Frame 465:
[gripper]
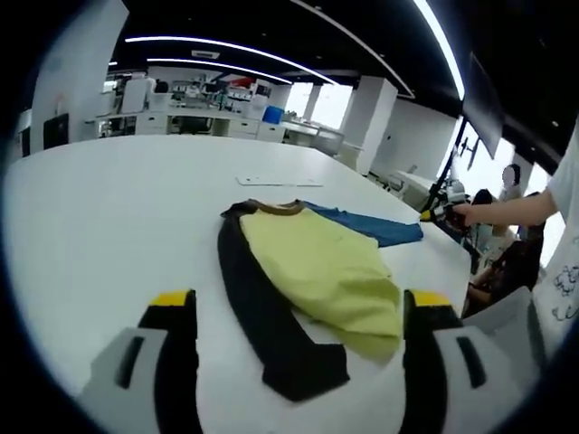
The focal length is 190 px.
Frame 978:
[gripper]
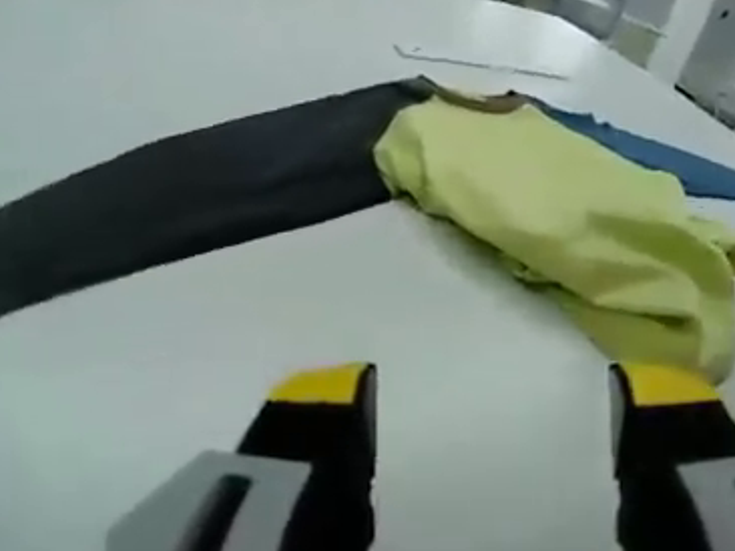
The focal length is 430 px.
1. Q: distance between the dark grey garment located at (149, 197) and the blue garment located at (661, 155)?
Roughly 552 mm
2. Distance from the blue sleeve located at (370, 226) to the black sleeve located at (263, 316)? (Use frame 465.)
Roughly 380 mm
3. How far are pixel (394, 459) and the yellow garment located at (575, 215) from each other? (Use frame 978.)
Roughly 182 mm
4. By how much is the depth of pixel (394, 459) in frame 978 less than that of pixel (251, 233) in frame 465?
114 mm
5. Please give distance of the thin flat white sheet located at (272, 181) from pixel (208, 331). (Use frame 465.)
Roughly 456 mm
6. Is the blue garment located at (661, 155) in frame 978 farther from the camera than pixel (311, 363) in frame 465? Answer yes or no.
Yes
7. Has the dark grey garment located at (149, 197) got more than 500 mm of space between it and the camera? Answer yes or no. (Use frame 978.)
No
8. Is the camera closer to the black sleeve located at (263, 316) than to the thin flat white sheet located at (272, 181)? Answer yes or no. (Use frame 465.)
Yes
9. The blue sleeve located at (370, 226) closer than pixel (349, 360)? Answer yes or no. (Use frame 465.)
No
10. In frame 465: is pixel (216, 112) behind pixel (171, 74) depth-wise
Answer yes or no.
No
